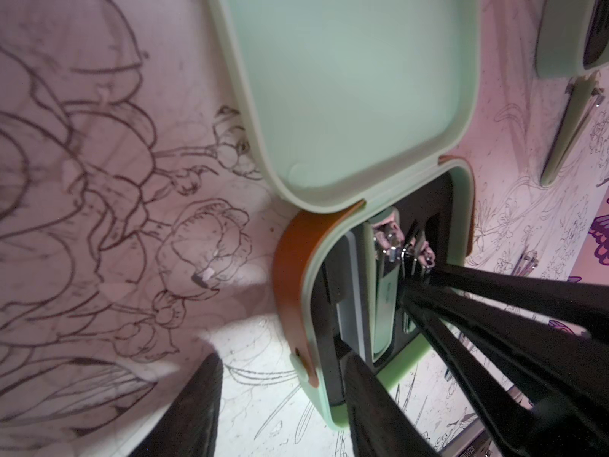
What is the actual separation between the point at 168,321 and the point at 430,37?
0.426 ft

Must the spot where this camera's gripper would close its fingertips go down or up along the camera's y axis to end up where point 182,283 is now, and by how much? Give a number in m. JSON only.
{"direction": "up", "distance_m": 0.033}

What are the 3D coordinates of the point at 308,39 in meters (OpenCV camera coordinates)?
(0.001, -0.049, 0.070)

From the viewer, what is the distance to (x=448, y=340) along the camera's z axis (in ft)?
0.407

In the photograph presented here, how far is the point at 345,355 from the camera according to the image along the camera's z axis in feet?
0.387

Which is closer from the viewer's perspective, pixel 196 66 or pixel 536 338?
pixel 196 66

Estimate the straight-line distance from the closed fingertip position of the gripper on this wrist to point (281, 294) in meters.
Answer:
0.026

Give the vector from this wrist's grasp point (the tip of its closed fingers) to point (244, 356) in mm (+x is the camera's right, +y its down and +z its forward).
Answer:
(-17, -1, 6)

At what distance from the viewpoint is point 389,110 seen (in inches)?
3.63

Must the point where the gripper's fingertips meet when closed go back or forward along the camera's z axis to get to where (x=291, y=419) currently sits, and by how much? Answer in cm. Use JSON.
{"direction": "forward", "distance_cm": 3.6}

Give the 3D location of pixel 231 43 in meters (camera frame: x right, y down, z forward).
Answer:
(-0.018, -0.042, 0.060)

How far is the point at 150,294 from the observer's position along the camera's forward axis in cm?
7.4

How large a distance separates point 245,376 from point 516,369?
0.103 metres

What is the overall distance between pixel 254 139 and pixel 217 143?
0.043 ft

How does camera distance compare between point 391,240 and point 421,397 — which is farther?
point 421,397

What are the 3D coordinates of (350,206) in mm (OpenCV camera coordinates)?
(15, -7, 85)

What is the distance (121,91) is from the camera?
5.7 cm

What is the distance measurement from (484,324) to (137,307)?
12.2 centimetres

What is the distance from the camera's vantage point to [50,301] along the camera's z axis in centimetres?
5.9

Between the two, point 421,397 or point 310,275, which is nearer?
point 310,275

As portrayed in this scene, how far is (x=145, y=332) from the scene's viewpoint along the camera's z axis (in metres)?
0.076

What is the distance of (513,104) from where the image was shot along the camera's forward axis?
177 mm

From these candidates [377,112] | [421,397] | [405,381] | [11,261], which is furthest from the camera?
[421,397]

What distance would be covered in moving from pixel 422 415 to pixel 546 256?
263 millimetres

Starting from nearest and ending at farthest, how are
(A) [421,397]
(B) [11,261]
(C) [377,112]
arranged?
(B) [11,261]
(C) [377,112]
(A) [421,397]

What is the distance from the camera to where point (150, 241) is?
0.070 m
